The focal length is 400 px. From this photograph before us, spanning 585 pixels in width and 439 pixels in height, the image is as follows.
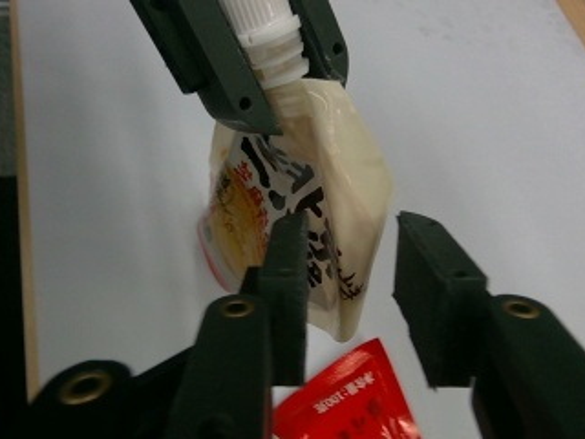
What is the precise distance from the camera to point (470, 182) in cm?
29.7

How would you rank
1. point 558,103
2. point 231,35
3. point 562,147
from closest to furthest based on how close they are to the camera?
point 231,35 < point 562,147 < point 558,103

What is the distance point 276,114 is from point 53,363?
194mm

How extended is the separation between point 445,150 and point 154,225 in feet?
0.72

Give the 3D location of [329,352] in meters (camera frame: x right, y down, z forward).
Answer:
(0.022, 0.078, 0.232)

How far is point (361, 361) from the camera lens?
21.8cm

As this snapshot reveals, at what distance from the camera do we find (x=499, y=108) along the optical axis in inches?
13.13

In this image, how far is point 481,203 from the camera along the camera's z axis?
0.954 feet

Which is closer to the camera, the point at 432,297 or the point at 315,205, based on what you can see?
the point at 432,297

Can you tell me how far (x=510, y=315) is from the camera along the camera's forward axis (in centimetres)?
6.2

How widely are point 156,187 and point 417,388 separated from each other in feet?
0.66

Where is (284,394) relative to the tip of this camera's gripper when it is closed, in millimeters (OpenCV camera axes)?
(-21, 89, 105)

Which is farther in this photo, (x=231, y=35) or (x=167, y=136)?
(x=167, y=136)

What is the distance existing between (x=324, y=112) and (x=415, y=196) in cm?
22.0

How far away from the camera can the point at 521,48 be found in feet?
1.22

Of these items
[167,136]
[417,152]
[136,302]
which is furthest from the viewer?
[417,152]

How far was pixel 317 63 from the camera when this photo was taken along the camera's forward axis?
0.349ft

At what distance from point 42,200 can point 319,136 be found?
8.61 inches

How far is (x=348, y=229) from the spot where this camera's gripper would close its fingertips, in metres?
0.03

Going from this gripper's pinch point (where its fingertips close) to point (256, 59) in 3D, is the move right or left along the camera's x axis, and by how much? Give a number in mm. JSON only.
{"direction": "left", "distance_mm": 25}

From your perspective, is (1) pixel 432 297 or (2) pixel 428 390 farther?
(2) pixel 428 390

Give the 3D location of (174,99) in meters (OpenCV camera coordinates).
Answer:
(-0.082, -0.084, 0.283)

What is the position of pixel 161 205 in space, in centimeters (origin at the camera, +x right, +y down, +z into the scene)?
(-8.0, -0.9, 25.1)

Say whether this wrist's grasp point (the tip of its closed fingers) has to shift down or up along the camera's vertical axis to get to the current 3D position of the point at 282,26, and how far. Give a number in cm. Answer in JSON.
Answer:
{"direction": "up", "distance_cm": 5.3}

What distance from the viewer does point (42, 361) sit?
209 mm

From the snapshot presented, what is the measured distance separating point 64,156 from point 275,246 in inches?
8.77

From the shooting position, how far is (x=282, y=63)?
9.7cm
